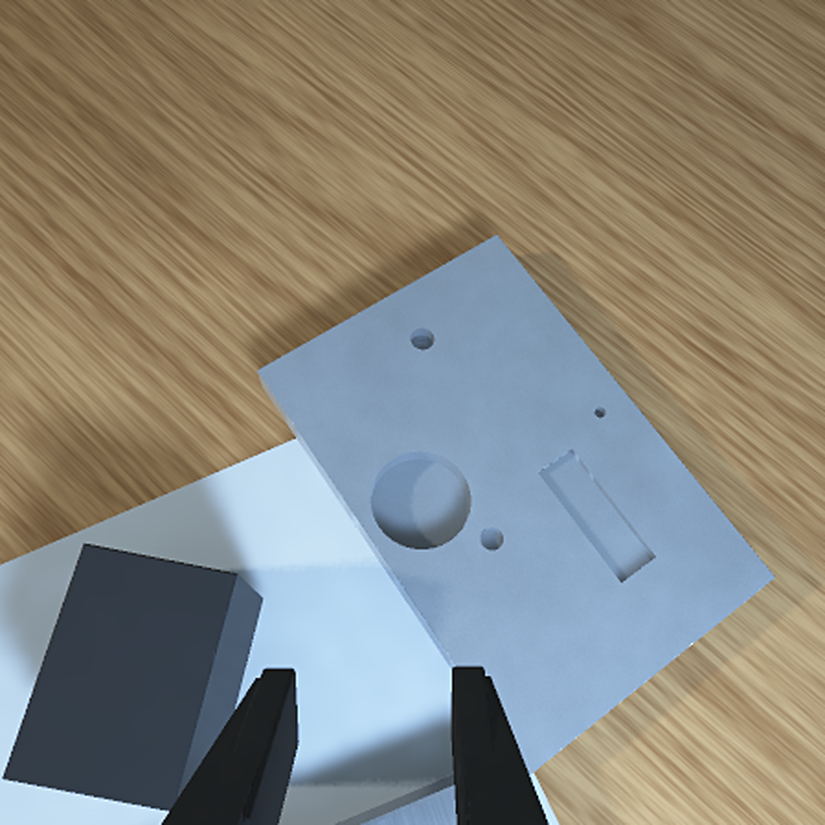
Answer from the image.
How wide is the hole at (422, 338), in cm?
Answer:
1.2 centimeters
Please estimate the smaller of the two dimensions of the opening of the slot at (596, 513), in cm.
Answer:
2.1 centimeters
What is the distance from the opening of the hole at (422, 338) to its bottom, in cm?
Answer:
0.7 centimeters
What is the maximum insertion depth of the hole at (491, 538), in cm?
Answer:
0.5 centimeters
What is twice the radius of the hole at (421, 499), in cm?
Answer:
4.7 centimeters
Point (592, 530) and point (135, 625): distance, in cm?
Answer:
20.2 centimeters
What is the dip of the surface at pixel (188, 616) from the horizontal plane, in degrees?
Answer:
0°
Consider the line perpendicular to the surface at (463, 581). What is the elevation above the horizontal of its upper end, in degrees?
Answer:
90°
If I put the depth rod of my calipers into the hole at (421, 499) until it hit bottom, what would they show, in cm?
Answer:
1.3 centimeters
